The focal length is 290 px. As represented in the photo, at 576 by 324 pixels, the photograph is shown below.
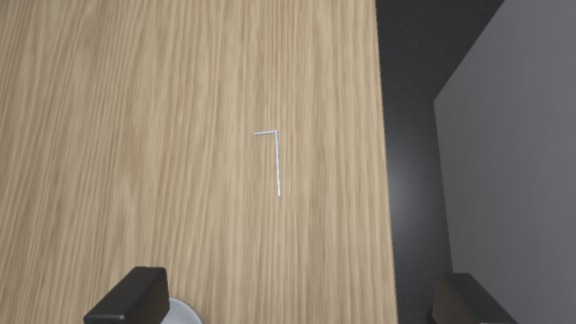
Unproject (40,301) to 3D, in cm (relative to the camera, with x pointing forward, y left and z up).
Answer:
(37.6, 31.4, -17.7)

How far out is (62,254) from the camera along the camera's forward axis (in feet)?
1.260

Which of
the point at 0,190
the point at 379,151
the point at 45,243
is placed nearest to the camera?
the point at 379,151

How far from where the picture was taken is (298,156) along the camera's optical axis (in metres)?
0.349

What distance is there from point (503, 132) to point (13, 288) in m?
0.832

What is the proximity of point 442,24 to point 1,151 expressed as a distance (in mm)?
1244

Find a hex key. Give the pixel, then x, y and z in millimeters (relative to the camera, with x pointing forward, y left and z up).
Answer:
[277, 156], at (350, 12, 7)

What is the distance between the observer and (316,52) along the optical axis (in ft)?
1.230

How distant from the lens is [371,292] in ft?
0.987

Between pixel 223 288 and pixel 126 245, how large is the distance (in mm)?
140

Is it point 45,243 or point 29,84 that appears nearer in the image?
point 45,243

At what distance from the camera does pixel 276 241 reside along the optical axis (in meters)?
0.333

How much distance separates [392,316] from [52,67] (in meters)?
0.589

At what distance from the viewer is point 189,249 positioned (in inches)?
13.83

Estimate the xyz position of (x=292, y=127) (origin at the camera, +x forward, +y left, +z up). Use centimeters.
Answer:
(35.9, -0.6, 4.3)

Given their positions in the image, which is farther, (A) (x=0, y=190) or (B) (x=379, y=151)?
(A) (x=0, y=190)

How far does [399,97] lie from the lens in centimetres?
99.5

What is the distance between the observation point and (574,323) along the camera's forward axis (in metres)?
0.391
